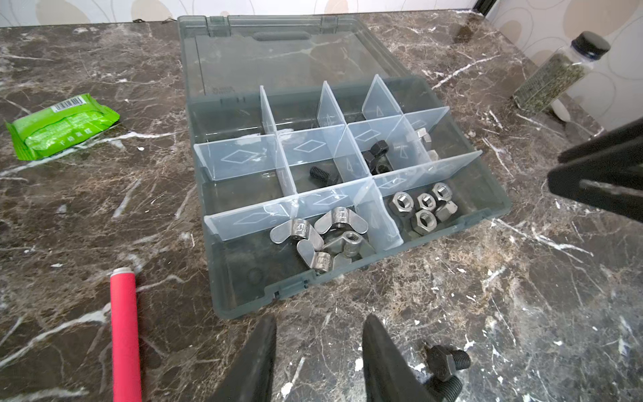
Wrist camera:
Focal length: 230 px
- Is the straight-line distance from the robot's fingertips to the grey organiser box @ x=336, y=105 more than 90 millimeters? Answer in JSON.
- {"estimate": true}
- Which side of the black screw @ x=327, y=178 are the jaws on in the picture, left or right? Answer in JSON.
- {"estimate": "left"}
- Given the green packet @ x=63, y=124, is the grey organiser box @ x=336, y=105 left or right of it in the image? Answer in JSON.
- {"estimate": "right"}
